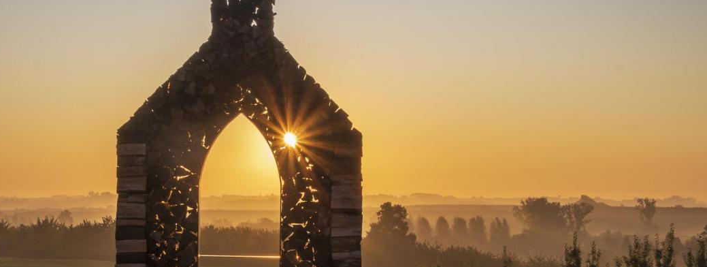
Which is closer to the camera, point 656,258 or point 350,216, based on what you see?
point 350,216

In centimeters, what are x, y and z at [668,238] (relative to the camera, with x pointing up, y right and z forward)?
(-311, 938, 2534)

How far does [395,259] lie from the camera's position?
43.9m

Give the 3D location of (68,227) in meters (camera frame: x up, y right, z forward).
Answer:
(-4.52, -13.67, 40.15)

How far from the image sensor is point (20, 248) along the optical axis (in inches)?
1469

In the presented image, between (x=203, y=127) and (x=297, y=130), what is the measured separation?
1.57 metres

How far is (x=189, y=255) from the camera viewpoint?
12717 millimetres

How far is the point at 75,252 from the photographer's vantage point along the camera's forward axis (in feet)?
124

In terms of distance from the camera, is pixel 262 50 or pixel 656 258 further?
pixel 656 258

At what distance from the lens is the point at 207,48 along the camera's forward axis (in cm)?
1211

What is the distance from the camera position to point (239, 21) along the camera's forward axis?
12172mm

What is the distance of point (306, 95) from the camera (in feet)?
39.2

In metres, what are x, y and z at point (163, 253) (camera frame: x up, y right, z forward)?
(-1.77, -2.81, 12.41)

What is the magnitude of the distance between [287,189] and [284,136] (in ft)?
2.67

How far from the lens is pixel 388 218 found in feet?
149

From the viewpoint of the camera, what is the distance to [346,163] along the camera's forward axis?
11.6 m

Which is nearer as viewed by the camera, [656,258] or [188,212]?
[188,212]

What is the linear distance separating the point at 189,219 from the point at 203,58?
8.20ft

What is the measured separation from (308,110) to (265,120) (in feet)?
3.48

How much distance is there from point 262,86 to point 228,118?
1069 millimetres

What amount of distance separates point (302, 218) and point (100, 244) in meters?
28.6
